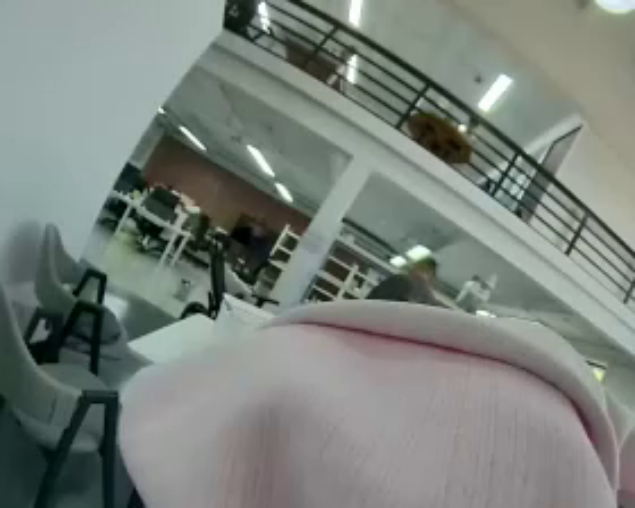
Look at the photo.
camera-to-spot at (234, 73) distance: 13.0 feet
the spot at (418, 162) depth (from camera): 11.8 feet
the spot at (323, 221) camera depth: 12.2 feet
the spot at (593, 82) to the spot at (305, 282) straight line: 15.6 feet
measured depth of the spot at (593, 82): 12.1 feet
